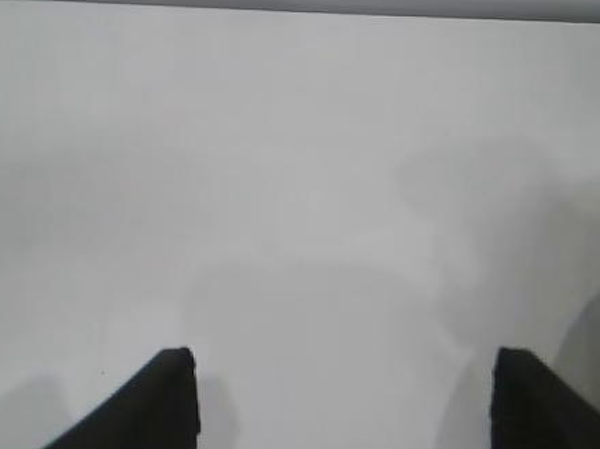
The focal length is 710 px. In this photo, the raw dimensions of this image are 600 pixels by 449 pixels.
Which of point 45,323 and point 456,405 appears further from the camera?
point 456,405

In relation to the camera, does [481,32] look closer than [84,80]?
No

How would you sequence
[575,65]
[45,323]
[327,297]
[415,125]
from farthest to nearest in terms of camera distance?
[575,65]
[415,125]
[327,297]
[45,323]

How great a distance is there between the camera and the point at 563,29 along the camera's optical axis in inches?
16.85

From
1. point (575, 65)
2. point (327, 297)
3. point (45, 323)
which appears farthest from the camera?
point (575, 65)

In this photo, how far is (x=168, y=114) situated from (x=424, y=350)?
143mm

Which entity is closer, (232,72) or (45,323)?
(45,323)

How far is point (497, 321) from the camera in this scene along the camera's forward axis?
318 millimetres

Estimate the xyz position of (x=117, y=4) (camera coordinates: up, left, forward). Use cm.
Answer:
(8.9, 7.4, 29.6)

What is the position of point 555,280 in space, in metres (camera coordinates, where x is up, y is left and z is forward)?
(-0.028, -0.126, 0.343)

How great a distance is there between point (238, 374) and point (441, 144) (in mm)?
158

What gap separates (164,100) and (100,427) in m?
0.21

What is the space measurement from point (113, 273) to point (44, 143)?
53 mm

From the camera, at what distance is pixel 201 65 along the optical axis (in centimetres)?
30.2

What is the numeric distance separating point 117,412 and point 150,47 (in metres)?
0.22

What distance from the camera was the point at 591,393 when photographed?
1.060 feet

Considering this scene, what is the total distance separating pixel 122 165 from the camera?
0.27m

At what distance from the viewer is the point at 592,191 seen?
381 mm

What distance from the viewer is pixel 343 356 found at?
0.28 metres

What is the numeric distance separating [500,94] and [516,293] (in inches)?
4.55

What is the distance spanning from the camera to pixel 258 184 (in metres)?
0.29

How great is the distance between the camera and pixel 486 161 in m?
0.36

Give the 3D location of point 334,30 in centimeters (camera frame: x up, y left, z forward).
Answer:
(9.3, -1.7, 34.4)
